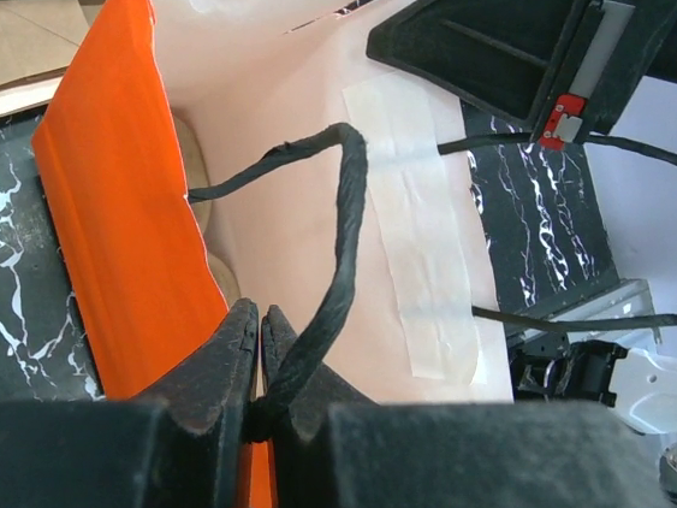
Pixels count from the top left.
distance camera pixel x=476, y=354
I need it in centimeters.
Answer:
25.0
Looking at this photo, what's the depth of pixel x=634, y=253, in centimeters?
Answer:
80.0
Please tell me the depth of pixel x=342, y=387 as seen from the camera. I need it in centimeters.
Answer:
8.9
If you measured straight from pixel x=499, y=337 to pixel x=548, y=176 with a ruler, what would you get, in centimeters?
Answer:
52.6
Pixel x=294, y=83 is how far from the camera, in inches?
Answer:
10.8
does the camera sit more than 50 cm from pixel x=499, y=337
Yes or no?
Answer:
no
